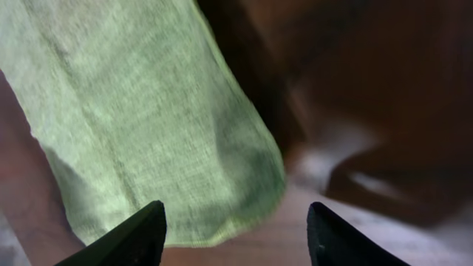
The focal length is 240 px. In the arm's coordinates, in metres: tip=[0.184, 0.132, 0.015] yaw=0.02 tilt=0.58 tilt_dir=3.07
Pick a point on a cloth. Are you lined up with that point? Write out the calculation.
Cloth: at (150, 131)
Where the gripper would land: (263, 187)
Gap right in the image: about -0.081 m
Gap up in the image: about 0.011 m
Image right, in the arm's axes = (cos(yaw), sin(yaw)) = (cos(0.02), sin(0.02)) = (1.000, 0.020)
Image up, in the arm's axes = (-sin(yaw), cos(yaw)) = (-0.020, 1.000)
Move = gap right * image right + gap up * image up = -0.081 * (1.000, 0.020) + 0.011 * (-0.020, 1.000) = (-0.081, 0.009) m
Target = tip + move = (0.184, 0.132) + (-0.081, 0.009) = (0.103, 0.141) m
Distance to move = sqrt((-0.081)^2 + 0.009^2) = 0.081 m
Lined up (within 0.02 m)? 0.081 >= 0.02, so no
